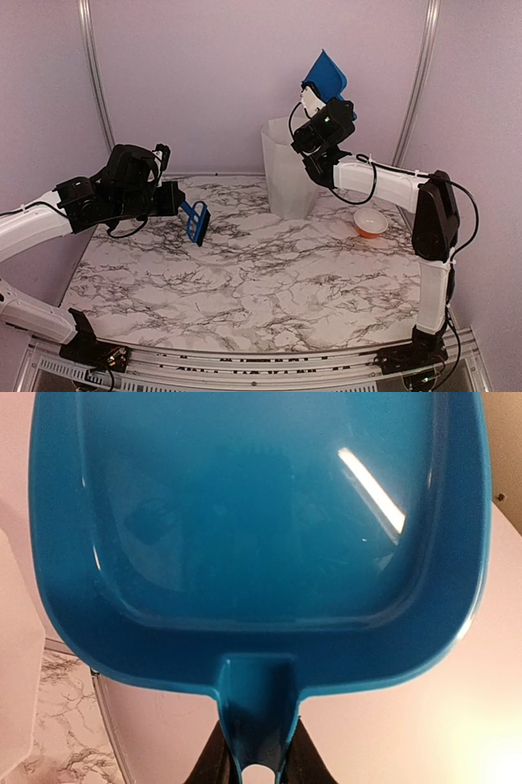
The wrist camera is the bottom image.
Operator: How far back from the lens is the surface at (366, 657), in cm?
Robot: 6.7
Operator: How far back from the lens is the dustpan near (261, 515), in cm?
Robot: 7.6
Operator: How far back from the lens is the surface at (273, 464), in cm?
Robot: 7.2
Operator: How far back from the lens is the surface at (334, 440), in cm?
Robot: 6.9
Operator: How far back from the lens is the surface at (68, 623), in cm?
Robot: 6.0
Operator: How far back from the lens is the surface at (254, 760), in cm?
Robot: 7.1
